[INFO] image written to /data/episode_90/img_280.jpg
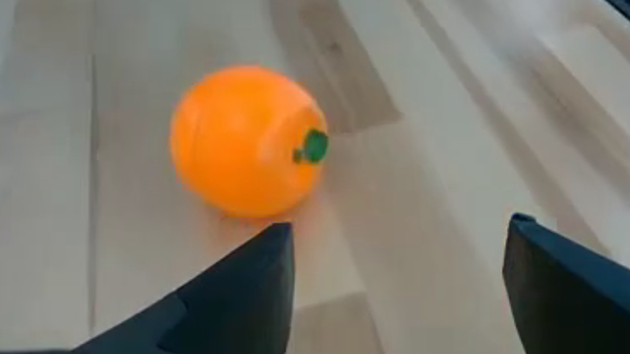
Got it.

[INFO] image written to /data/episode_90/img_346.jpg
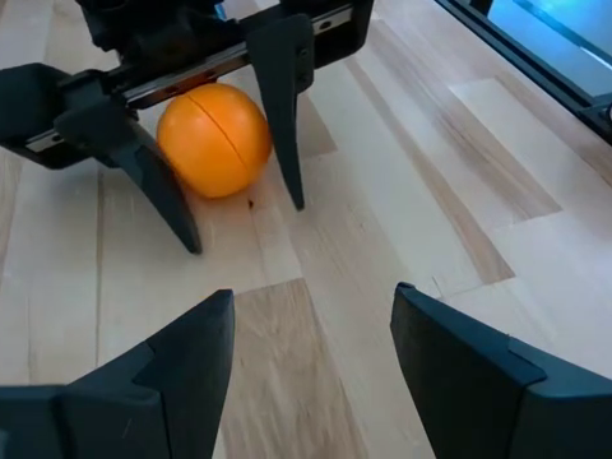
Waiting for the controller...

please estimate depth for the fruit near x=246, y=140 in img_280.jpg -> 18.5 cm from the camera.
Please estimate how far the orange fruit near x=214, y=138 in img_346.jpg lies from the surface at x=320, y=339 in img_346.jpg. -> I'd say 9.6 cm.
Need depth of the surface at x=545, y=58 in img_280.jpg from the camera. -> 27.2 cm, roughly.
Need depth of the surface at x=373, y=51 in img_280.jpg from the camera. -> Close to 28.3 cm.
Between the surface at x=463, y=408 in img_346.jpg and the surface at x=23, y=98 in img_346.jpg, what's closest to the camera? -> I'd say the surface at x=463, y=408 in img_346.jpg.
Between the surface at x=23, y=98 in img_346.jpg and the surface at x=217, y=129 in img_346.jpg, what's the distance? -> Roughly 8.4 cm.
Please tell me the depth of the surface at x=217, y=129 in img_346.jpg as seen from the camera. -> The camera is 17.7 cm from the surface at x=217, y=129 in img_346.jpg.
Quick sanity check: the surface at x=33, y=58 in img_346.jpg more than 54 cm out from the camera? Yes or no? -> no
